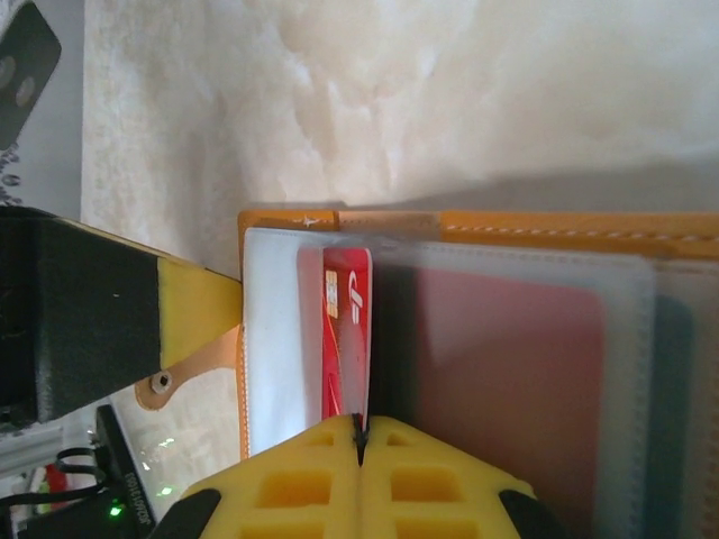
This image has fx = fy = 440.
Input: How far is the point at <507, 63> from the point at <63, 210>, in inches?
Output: 20.6
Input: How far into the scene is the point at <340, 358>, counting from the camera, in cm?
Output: 11.0
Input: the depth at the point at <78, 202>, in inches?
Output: 18.8
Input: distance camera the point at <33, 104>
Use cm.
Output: 15.3
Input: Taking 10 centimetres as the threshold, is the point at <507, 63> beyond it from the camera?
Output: no
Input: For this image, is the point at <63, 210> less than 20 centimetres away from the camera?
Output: no
